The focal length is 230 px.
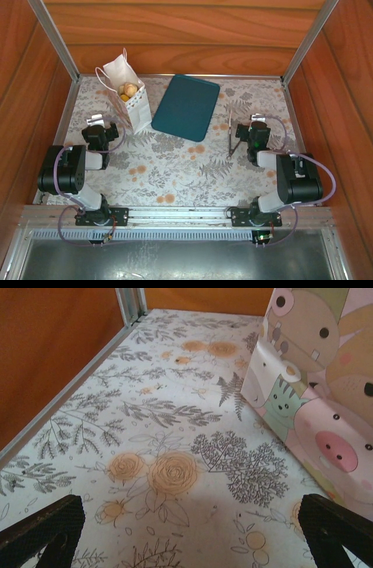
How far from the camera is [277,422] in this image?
0.607 feet

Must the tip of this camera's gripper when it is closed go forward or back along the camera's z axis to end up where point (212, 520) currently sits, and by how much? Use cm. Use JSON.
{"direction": "forward", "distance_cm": 6.3}

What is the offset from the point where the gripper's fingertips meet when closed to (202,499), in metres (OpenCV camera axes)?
(0.010, 0.020, 0.074)

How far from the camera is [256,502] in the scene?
0.541 ft

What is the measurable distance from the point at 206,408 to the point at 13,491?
0.183m

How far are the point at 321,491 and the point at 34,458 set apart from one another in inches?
9.45

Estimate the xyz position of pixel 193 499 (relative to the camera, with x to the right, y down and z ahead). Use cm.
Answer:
(0.5, 5.3, 17.0)

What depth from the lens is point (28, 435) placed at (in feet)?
0.732

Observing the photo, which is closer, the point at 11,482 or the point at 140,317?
the point at 11,482

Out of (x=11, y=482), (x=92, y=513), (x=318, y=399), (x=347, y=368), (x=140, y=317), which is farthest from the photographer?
(x=140, y=317)

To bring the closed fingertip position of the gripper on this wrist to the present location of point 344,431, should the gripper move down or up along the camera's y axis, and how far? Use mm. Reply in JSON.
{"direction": "up", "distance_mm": 31}

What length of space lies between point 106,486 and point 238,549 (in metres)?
0.108

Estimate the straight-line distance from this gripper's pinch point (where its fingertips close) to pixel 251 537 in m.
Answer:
0.079

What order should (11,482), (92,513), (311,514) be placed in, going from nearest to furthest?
(311,514)
(92,513)
(11,482)

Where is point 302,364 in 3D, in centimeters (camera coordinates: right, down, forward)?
(7.4, -4.1, 14.5)

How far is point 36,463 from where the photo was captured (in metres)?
0.200

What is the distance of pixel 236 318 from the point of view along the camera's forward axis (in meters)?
0.365

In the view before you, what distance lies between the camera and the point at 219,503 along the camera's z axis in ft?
0.546

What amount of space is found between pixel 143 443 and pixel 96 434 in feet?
0.160

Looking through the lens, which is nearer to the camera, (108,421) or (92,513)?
(92,513)

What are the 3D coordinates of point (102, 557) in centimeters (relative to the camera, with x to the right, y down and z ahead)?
(-5.5, 8.5, 14.7)

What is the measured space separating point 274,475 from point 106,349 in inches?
14.19

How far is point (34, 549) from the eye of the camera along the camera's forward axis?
0.068 metres

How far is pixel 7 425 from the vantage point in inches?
10.42

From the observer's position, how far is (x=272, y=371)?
0.571ft

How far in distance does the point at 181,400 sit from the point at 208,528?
0.134 m

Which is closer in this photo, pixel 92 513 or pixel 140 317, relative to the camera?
pixel 92 513
